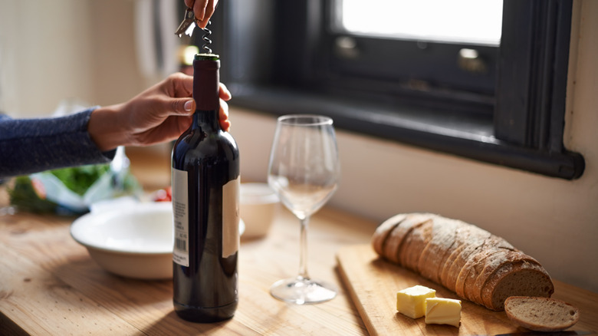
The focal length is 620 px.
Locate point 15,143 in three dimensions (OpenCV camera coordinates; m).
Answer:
(-0.51, -0.04, 1.12)

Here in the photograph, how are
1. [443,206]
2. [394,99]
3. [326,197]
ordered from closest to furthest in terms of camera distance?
[326,197]
[443,206]
[394,99]

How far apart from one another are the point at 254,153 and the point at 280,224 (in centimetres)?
39

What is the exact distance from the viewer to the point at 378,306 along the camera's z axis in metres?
0.90

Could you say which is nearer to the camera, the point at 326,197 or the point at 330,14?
the point at 326,197

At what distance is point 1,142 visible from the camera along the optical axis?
1.12 meters

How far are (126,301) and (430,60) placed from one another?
3.11ft

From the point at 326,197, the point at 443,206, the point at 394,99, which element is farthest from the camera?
the point at 394,99

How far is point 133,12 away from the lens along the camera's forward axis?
2.21m

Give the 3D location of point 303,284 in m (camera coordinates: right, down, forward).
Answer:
(0.01, 0.19, 1.02)

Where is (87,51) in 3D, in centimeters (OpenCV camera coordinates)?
(-78, -43, 231)

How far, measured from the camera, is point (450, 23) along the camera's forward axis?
1492mm

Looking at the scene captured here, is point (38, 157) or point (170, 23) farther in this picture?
point (170, 23)

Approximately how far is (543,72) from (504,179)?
21 cm

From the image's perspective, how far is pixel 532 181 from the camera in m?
1.09

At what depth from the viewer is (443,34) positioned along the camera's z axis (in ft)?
4.98

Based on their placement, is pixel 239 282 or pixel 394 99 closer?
pixel 239 282

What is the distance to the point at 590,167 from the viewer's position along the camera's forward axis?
1.00 meters

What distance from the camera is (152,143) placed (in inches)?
43.4

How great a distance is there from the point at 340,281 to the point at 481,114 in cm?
60

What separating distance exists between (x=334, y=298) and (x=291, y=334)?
0.46 ft

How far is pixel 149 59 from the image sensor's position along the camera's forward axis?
73.3 inches

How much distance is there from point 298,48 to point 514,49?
859mm
